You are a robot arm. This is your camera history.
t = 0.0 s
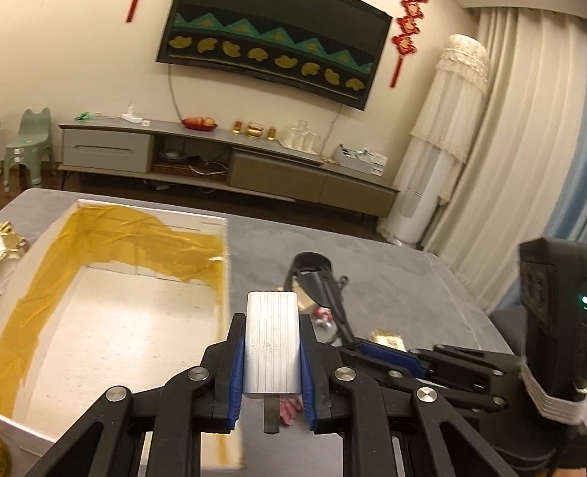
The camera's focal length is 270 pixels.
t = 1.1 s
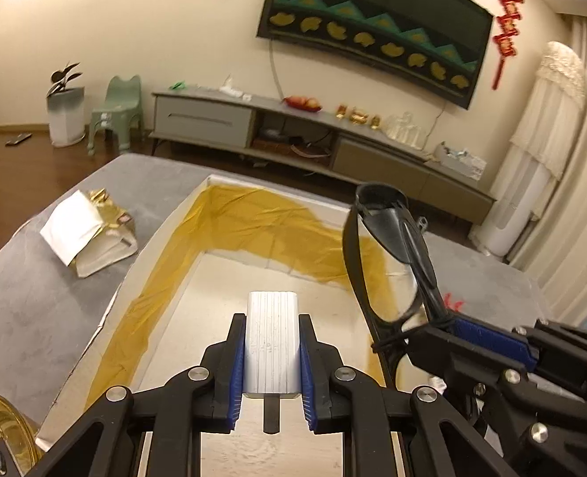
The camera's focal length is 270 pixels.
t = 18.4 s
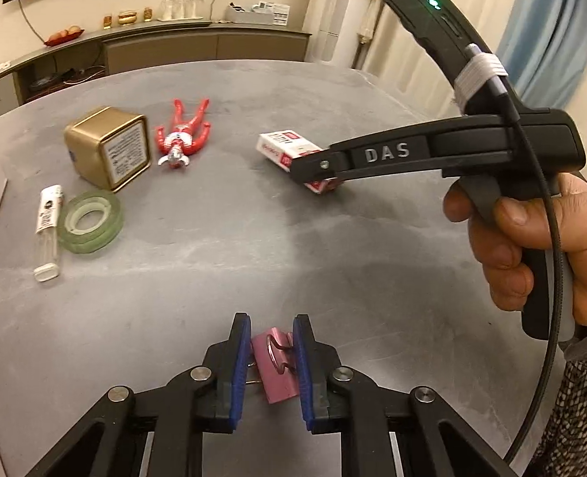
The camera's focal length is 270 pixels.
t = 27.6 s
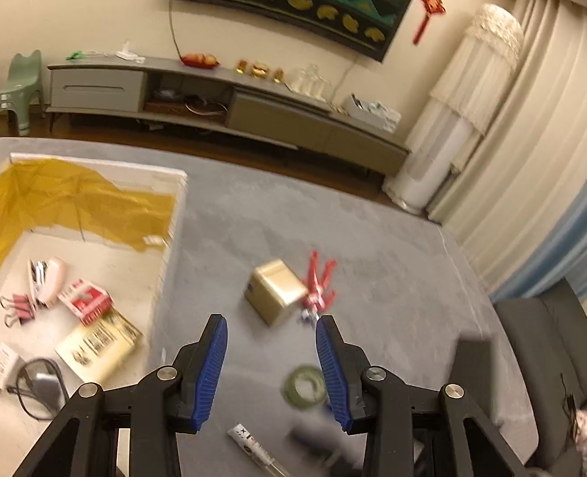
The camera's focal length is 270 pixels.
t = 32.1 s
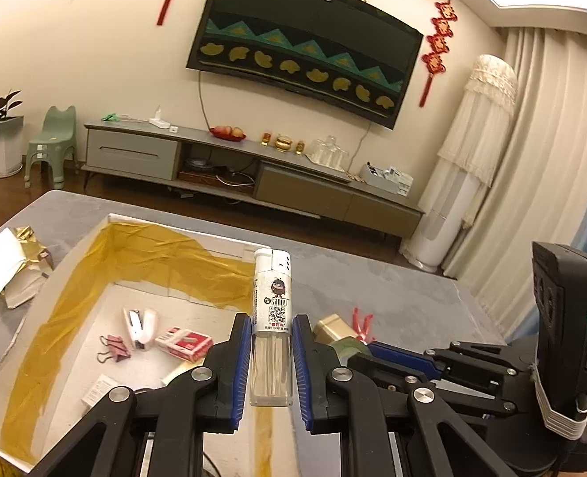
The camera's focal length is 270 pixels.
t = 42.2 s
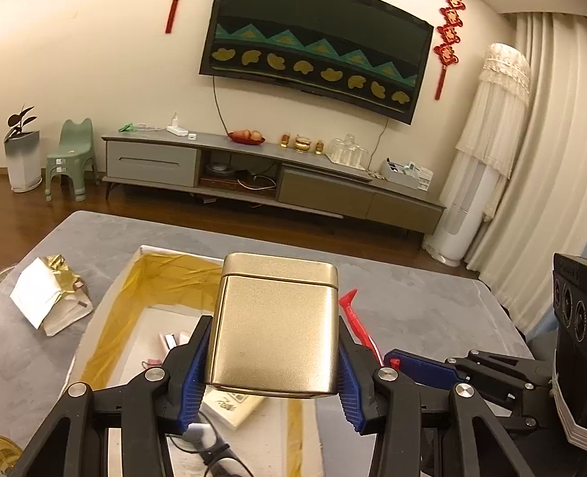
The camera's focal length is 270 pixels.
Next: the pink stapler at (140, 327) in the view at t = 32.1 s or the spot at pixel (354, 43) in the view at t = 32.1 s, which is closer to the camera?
That's the pink stapler at (140, 327) in the view at t = 32.1 s.

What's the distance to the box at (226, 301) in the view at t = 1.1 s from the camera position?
Maybe 31 cm.

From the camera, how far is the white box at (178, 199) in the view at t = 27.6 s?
That's 21 cm.

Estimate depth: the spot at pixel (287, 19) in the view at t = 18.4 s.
That's 140 cm.

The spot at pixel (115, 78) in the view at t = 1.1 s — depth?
Estimated at 136 cm.

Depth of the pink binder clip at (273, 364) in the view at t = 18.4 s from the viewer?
It's 11 cm away.

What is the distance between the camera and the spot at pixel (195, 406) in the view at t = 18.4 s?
Estimated at 6 cm.

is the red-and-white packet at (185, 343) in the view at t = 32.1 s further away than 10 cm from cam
yes

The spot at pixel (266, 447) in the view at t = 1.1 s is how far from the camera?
It's roughly 19 cm from the lens.

